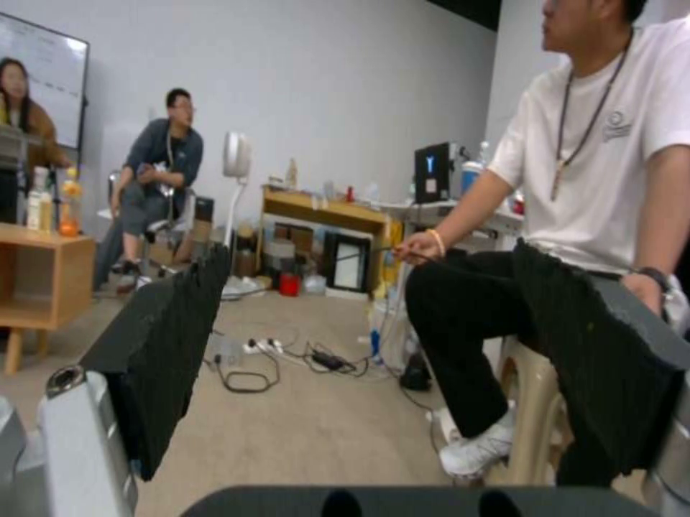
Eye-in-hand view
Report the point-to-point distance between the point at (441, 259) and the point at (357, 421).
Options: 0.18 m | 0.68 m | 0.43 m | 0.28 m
0.68 m

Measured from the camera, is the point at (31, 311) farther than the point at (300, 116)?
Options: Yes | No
No

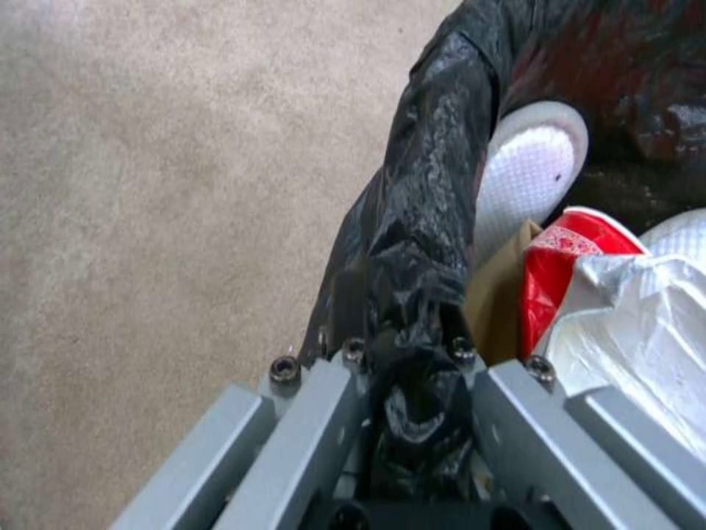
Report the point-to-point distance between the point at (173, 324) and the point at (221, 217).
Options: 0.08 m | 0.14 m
0.14 m

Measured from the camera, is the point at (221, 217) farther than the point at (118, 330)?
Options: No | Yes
Yes

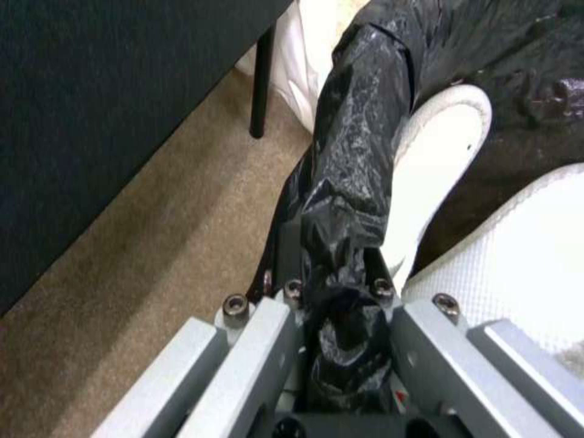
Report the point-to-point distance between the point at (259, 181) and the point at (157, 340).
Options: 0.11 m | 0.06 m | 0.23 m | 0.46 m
0.23 m

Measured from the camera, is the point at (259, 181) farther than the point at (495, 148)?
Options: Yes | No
Yes

